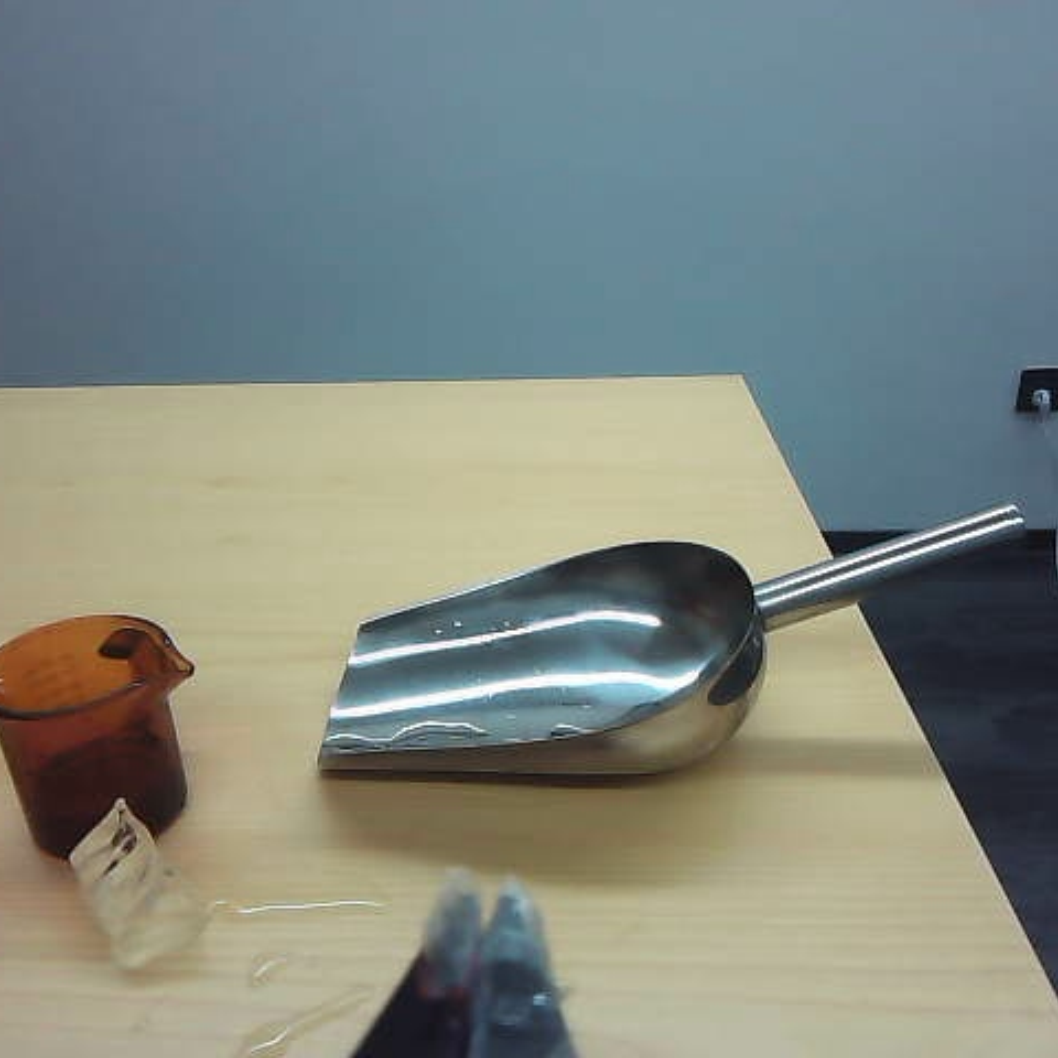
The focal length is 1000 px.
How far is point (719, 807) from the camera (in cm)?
35.0
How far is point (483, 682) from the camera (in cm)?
38.9
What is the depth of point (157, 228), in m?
1.761
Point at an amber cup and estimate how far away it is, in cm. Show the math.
Pixel: (31, 693)
Opposite edges: (54, 624), (147, 826)
Size in pixels = sqrt((147 - 54)^2 + (826 - 624)^2) = 222 px
Real size ≈ 7.6 cm
Distance = focal length * real size / size in pixels = 1000 * 7.6 / 222 = 34.2 cm
